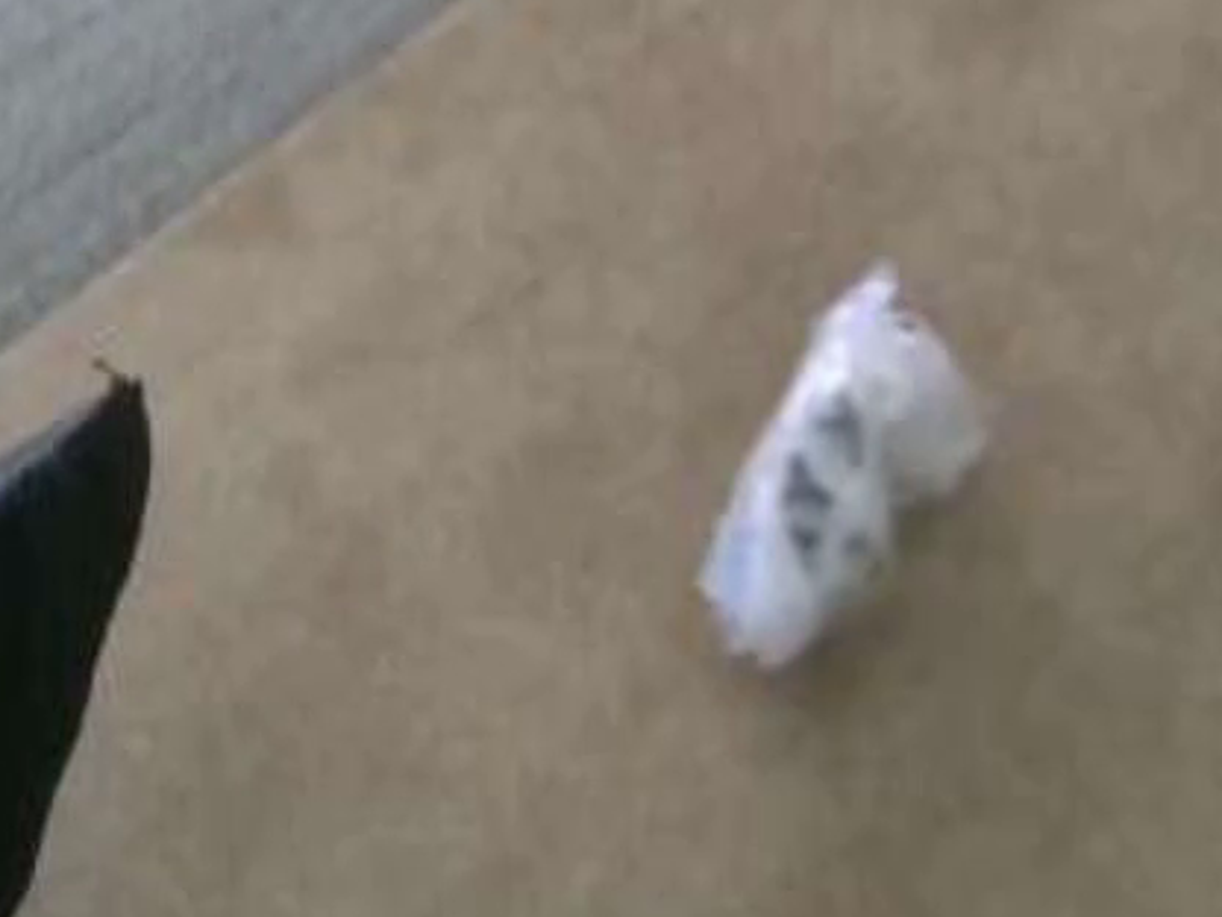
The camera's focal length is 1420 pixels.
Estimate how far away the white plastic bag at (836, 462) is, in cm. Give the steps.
Actual size ~ 12.1 cm
Endpoints: (715, 608), (938, 342)
Size in the image = sqrt((938 - 715)**2 + (608 - 342)**2) = 347 px
Distance = focal length * actual size / size in the image = 1420 * 12.1 / 347 = 49.5 cm
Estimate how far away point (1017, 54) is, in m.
0.752
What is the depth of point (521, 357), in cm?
64.9
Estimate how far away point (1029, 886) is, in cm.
46.2
